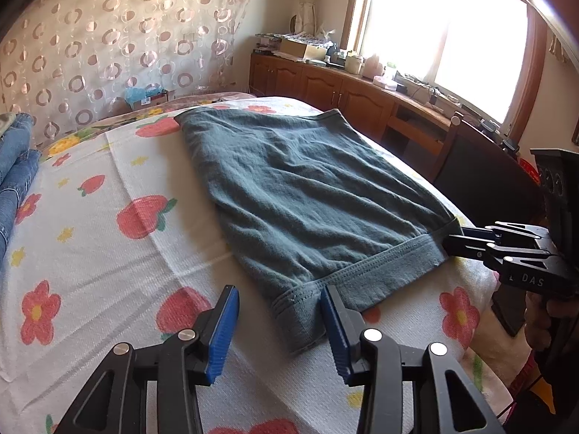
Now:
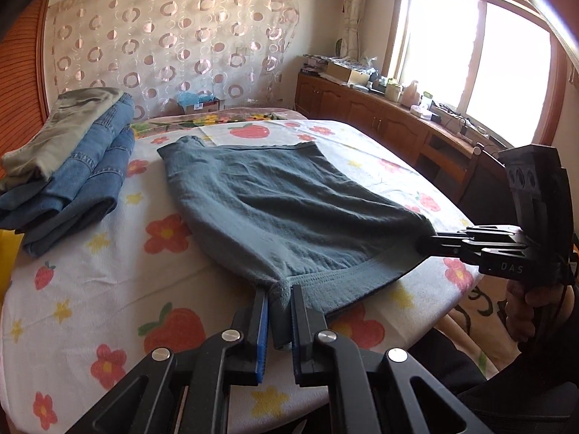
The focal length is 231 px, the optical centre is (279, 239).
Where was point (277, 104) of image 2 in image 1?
[229, 88]
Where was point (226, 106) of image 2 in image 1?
[176, 96]
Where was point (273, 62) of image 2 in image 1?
[222, 45]
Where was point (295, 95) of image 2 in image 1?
[249, 76]
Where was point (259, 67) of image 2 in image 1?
[208, 51]
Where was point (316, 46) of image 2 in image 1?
[269, 25]
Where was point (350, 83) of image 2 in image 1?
[306, 58]
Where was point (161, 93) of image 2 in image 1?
[108, 93]
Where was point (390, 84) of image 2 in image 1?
[349, 56]
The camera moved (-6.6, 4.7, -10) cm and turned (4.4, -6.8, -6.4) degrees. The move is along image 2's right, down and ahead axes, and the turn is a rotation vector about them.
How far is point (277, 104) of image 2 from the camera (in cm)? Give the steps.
In image 1: (229, 88)
Lens distortion: too large to triangulate
Depth ≈ 202.2 cm
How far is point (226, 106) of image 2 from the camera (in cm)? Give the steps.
In image 1: (176, 96)
Lens distortion: too large to triangulate
Depth ≈ 183.0 cm
